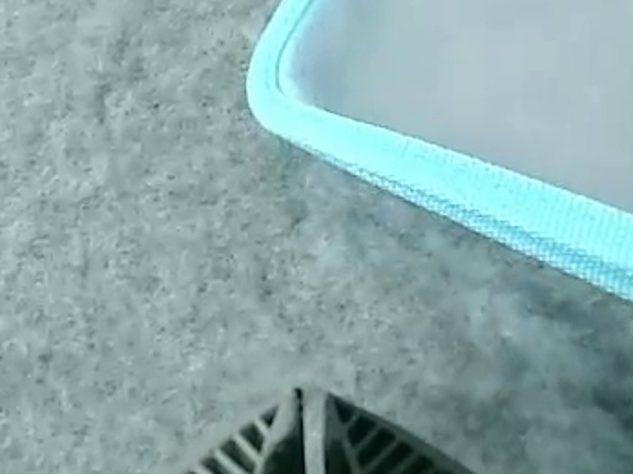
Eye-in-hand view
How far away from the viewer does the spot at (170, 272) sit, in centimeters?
Maybe 20.1 cm.
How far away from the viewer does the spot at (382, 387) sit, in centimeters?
Maybe 16.4 cm.
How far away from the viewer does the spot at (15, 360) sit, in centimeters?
Maybe 21.3 cm.
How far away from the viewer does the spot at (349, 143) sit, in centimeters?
Maybe 17.6 cm.
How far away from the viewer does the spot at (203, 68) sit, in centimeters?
Maybe 22.1 cm.
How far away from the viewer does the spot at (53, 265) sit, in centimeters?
Maybe 21.9 cm.
